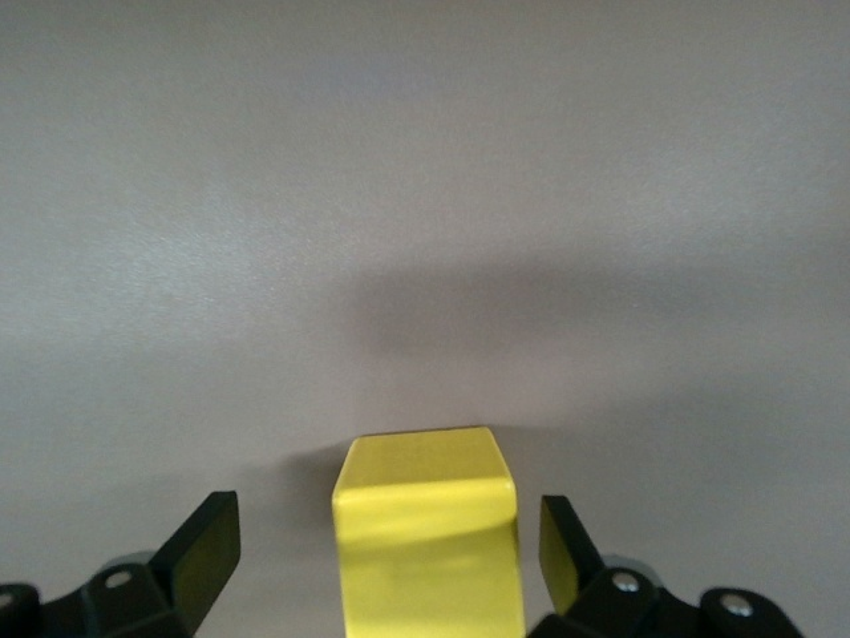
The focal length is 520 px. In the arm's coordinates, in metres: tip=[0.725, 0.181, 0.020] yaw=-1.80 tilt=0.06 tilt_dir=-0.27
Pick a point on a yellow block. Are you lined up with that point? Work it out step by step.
Yellow block: pixel (425, 533)
Spot straight below the gripper: (394, 508)
Offset right in the picture: about 0.010 m
Offset up in the picture: about 0.005 m, after correcting for the viewing angle (in raw pixels, the point is below the landing spot)
Picture right, in the arm's axes = (cos(yaw), sin(yaw)) = (cos(-1.80), sin(-1.80)) = (-0.227, -0.974)
Picture up, in the arm's axes = (-sin(yaw), cos(yaw)) = (0.974, -0.227)
Move = offset right * picture right + offset up * picture up = 0.010 * (-0.227, -0.974) + 0.005 * (0.974, -0.227) = (0.003, -0.011) m
New position = tip + move = (0.725, 0.181) + (0.003, -0.011) = (0.728, 0.170) m
Length of the move = sqrt(0.003^2 + (-0.011)^2) = 0.011 m
Lined up (within 0.02 m)? 0.011 < 0.02, so yes
